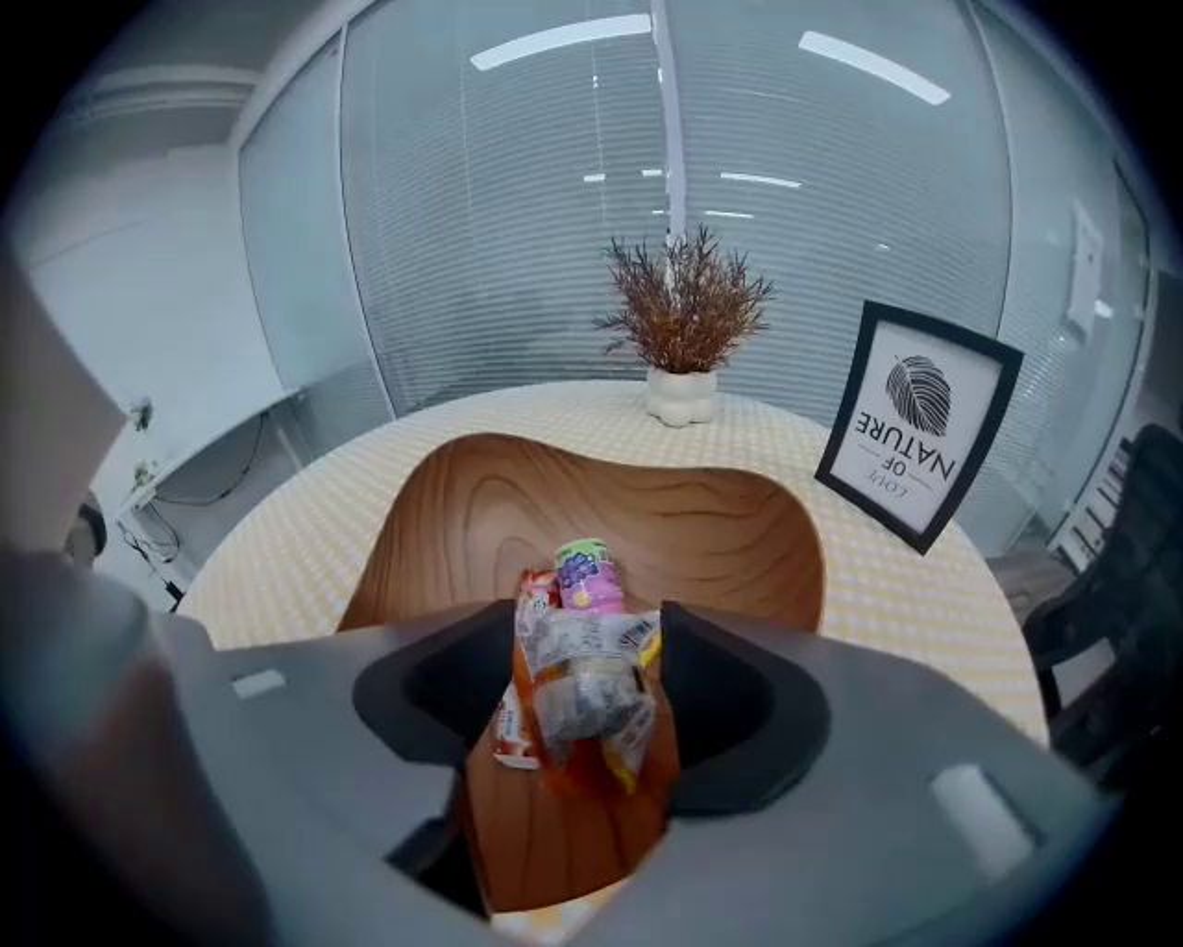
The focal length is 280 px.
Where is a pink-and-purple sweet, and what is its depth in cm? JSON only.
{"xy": [586, 576], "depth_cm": 15.8}
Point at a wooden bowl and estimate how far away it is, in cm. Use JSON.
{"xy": [610, 500], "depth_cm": 20.9}
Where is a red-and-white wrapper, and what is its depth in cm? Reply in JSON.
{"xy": [509, 716], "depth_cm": 10.4}
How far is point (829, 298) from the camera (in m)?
0.476
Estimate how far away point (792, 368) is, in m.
0.592
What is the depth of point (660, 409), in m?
0.410
